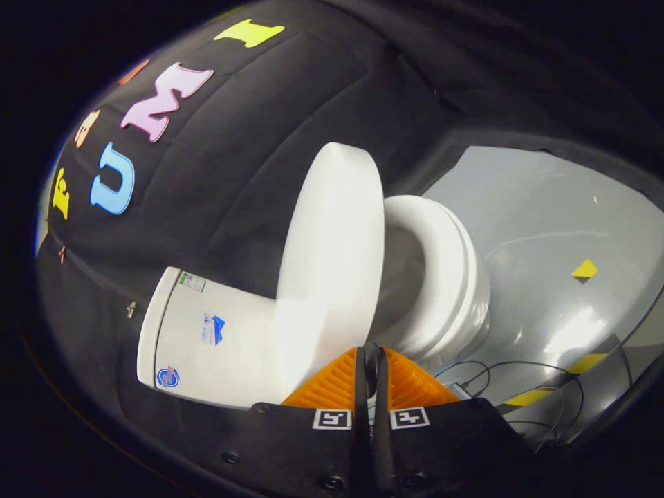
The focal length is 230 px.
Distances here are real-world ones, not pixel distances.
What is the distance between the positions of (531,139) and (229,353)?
1.115m

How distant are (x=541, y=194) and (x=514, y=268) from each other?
266mm

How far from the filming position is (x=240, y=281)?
0.977 metres

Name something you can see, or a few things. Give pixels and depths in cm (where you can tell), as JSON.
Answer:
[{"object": "small yellow marker", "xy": [586, 268]}, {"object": "lid", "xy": [334, 263]}, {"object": "shadowed bowl", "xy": [404, 277]}, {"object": "seat", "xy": [443, 266]}, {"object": "tank", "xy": [211, 339], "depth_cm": 36.7}]

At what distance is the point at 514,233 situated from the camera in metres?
0.437

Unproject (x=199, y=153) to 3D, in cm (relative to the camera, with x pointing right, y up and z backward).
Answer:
(-46.2, 36.4, -60.3)

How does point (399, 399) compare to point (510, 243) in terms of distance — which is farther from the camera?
point (510, 243)

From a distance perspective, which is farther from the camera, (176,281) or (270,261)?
(270,261)

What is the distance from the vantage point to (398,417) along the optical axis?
0.182 feet

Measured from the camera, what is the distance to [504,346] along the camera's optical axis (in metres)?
0.332

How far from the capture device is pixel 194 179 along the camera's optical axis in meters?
0.654

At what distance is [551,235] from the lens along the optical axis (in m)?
0.343

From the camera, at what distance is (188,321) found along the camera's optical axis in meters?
0.363

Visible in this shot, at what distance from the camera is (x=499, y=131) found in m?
0.563

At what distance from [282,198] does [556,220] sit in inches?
33.27

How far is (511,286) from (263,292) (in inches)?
39.50

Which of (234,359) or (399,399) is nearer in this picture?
(399,399)

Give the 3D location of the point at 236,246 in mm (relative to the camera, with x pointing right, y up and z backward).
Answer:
(-390, 14, -863)
